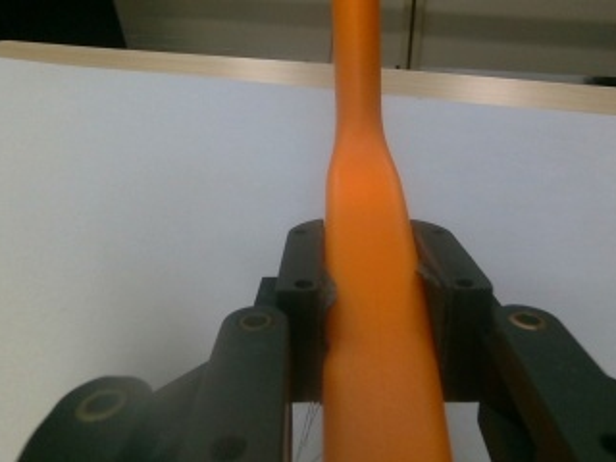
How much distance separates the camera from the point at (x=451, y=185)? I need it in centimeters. approx. 25.5 centimeters
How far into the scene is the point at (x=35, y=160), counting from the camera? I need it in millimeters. approx. 311 millimeters
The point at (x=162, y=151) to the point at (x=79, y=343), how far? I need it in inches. approx. 6.3 inches
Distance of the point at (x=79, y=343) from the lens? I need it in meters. approx. 0.192 meters
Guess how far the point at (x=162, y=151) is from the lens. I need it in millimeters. approx. 309 millimeters
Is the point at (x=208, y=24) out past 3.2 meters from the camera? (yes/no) no
